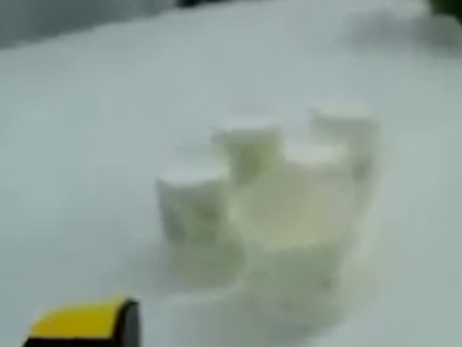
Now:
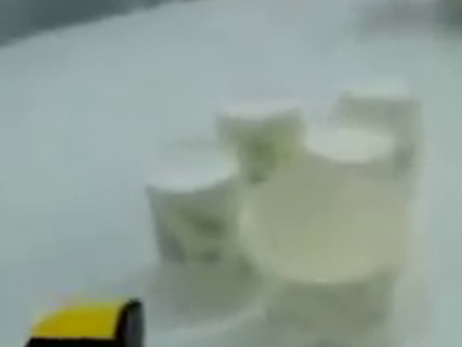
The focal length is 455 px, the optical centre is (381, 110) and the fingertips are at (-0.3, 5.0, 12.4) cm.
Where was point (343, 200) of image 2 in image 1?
[308, 199]
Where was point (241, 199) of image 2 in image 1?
[231, 196]
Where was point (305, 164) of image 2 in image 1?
[284, 171]
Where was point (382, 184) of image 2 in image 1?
[345, 189]
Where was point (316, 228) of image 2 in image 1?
[286, 219]
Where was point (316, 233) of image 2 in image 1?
[286, 222]
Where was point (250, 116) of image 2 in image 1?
[240, 129]
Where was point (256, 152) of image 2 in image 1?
[244, 159]
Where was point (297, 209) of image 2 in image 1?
[273, 204]
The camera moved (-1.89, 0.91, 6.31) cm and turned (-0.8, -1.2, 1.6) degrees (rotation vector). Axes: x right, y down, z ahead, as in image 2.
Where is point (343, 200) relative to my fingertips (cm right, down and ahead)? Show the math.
In image 1: (308, 199)
Lens distortion: small
With the camera's turn undone = (308, 199) rotated by (0.8, 1.2, -1.6) degrees = (320, 194)
Disparity in x = 320 - 343 = -23 px
Pixels from centre = 320 - 381 = -61 px
Depth = (focal length * move right - pixels from centre * move ahead) / disparity = (455 * (-1.89) - (-61) * 6.31) / (-23) = (-859.95 - (-384.91)) / (-23) = -475.04 / (-23) = 20.7 cm
Right of the camera = (x - centre x) * depth / focal length = (343 - 381) * 20.7 / 455 = -1.7 cm
Down from the camera = (y - centre y) * depth / focal length = (200 - 110) * 20.7 / 455 = 4.1 cm
From the fingertips = (right, down, depth) - fingertips = (-1.7, 4.1, 20.7) - (-0.3, 5.0, 12.4) = (-1.4, -0.9, 8.3) cm
Would closing now pinch that exact spot? no
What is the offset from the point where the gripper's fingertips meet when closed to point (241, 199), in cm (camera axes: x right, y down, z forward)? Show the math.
In image 1: (231, 196)
Lens distortion: small
With the camera's turn undone = (231, 196) rotated by (0.8, 1.2, -1.6) degrees = (244, 193)
Disparity in y = 193 - 199 = -6 px, too small to triangulate
Depth: about 21.5 cm
Right of the camera: about -6.9 cm
Down from the camera: about 4.4 cm
From the fingertips = (right, down, depth) - fingertips = (-6.9, 4.4, 21.5) - (-0.3, 5.0, 12.4) = (-6.6, -0.6, 9.1) cm
Would closing now pinch that exact spot? no
